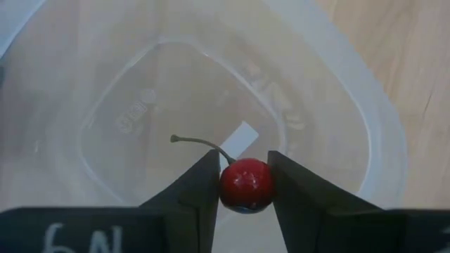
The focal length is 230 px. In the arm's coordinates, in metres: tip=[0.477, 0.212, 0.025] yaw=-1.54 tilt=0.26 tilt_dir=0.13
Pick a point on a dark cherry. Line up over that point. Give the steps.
Dark cherry: pixel (247, 185)
Spot straight below the gripper: (247, 166)
Offset right in the picture ≈ -0.001 m
Offset up in the picture ≈ -0.001 m
Picture right, in the arm's axes = (cos(yaw), sin(yaw)) = (cos(-1.54), sin(-1.54)) = (0.031, -1.000)
Picture up, in the arm's axes = (-sin(yaw), cos(yaw)) = (1.000, 0.031)
Move = offset right × picture right + offset up × picture up = -0.001 × (0.031, -1.000) + (-0.001) × (1.000, 0.031) = (-0.001, 0.001) m
Target = tip + move = (0.477, 0.212) + (-0.001, 0.001) = (0.476, 0.213) m
Distance to move = √((-0.001)² + 0.001²) = 0.001 m
Lined up before the move (within 0.02 m)? 0.001 < 0.02, so yes
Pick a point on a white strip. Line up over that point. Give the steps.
White strip: pixel (244, 135)
Spot straight below the gripper: (247, 166)
Offset right in the picture ≈ -0.001 m
Offset up in the picture ≈ 0.011 m
Picture right, in the arm's axes = (cos(yaw), sin(yaw)) = (cos(-1.54), sin(-1.54)) = (0.031, -1.000)
Picture up, in the arm's axes = (-sin(yaw), cos(yaw)) = (1.000, 0.031)
Move = offset right × picture right + offset up × picture up = -0.001 × (0.031, -1.000) + 0.011 × (1.000, 0.031) = (0.011, 0.001) m
Target = tip + move = (0.477, 0.212) + (0.011, 0.001) = (0.488, 0.213) m
Distance to move = √(0.011² + 0.001²) = 0.011 m
Lined up before the move (within 0.02 m)? 0.011 < 0.02, so yes
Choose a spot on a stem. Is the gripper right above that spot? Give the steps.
Stem: pixel (176, 138)
Spot straight below the gripper: (247, 166)
Offset right in the picture ≈ -0.041 m
Offset up in the picture ≈ 0.009 m
Picture right, in the arm's axes = (cos(yaw), sin(yaw)) = (cos(-1.54), sin(-1.54)) = (0.031, -1.000)
Picture up, in the arm's axes = (-sin(yaw), cos(yaw)) = (1.000, 0.031)
Move = offset right × picture right + offset up × picture up = -0.041 × (0.031, -1.000) + 0.009 × (1.000, 0.031) = (0.008, 0.041) m
Target = tip + move = (0.477, 0.212) + (0.008, 0.041) = (0.485, 0.253) m
Distance to move = √(0.008² + 0.041²) = 0.042 m
Lined up (within 0.02 m)? 0.042 ≥ 0.02, so no
